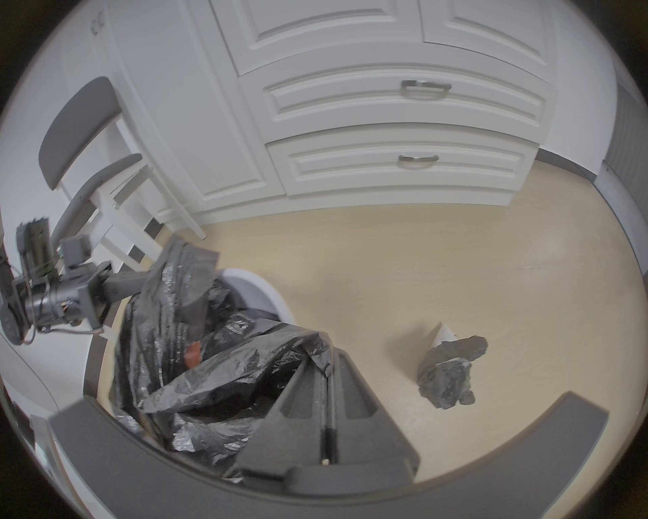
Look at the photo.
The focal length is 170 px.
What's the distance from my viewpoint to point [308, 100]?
30.0 cm.

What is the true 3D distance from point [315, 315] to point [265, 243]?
30.3 cm.

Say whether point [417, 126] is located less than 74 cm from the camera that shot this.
Yes.

